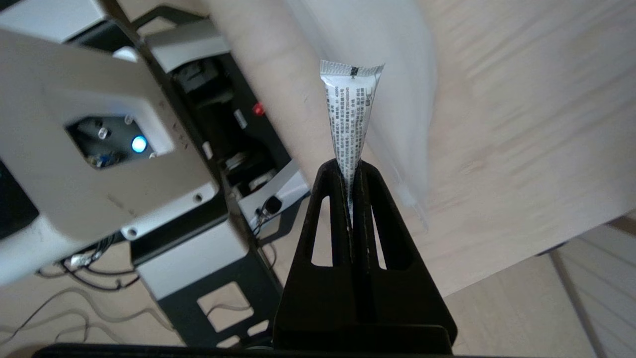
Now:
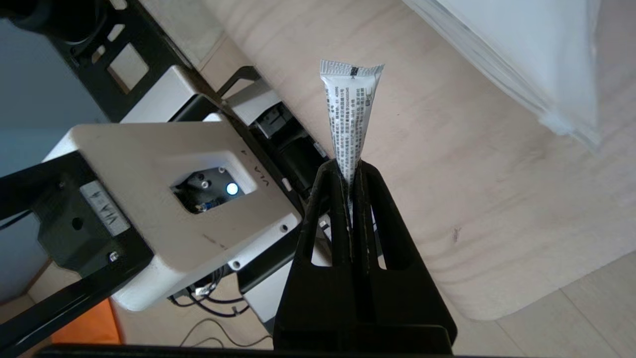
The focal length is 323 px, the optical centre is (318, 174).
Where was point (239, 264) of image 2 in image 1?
[136, 233]
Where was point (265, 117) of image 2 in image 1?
[182, 70]
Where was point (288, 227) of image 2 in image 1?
[202, 198]
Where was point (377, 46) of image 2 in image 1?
[356, 22]
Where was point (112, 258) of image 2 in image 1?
out of view
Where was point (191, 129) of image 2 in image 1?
[101, 62]
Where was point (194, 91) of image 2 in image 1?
[102, 13]
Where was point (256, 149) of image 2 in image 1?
[176, 105]
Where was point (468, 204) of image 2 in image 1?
[411, 201]
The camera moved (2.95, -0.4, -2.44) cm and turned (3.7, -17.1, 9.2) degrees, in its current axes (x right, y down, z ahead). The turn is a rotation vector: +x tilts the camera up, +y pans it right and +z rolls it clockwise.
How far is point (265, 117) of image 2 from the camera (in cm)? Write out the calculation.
In image 1: (182, 70)
Lens distortion: small
Without the rotation = (182, 70) rotated by (-3.7, 17.1, -9.2) degrees = (275, 113)
Shift in x = 275 − 265 = 10 px
Pixels from centre = 275 − 318 = -43 px
Depth = (focal length × move right − pixels from centre × move ahead) / shift = (323 × 2.95 − (-43) × (-2.44)) / 10 = (952.85 − 104.92) / 10 = 847.93 / 10 = 84.8 cm
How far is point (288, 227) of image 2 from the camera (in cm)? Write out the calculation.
In image 1: (202, 198)
Lens distortion: small
Without the rotation = (202, 198) rotated by (-3.7, 17.1, -9.2) degrees = (309, 227)
Shift in x = 309 − 288 = 21 px
Pixels from centre = 309 − 318 = -9 px
Depth = (focal length × move right − pixels from centre × move ahead) / shift = (323 × 2.95 − (-9) × (-2.44)) / 21 = (952.85 − 21.96) / 21 = 930.89 / 21 = 44.3 cm
